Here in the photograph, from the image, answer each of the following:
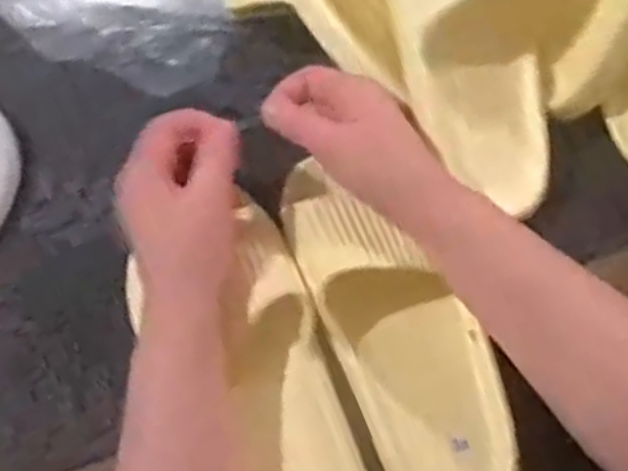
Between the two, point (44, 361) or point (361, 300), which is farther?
point (44, 361)

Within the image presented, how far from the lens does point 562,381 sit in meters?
0.50

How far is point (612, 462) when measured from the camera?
1.592 feet

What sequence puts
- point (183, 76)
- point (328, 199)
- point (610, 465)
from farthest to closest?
point (183, 76) > point (328, 199) > point (610, 465)

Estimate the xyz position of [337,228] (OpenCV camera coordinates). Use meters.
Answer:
(0.015, -0.004, 0.545)

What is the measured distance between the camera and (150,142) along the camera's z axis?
52.0cm

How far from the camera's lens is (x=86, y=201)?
0.63 metres

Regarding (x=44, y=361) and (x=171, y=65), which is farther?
(x=171, y=65)

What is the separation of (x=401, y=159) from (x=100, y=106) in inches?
9.52

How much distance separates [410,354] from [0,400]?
0.26 m

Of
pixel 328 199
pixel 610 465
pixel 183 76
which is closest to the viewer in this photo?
pixel 610 465

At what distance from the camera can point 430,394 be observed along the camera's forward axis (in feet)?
1.70

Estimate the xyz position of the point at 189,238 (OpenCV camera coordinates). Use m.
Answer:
(-0.072, 0.001, 0.509)

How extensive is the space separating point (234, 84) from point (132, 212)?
0.18 meters

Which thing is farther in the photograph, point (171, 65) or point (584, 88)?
point (171, 65)

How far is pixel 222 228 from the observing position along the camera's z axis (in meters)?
0.52

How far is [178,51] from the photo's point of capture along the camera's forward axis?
0.65 meters

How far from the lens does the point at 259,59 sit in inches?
25.64

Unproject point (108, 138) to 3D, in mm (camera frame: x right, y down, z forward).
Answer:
(-148, -70, 637)

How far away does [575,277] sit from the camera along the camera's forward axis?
1.642 ft

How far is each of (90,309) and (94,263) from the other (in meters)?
0.03

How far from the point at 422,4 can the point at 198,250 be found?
214 millimetres

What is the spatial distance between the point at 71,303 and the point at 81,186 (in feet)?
0.28
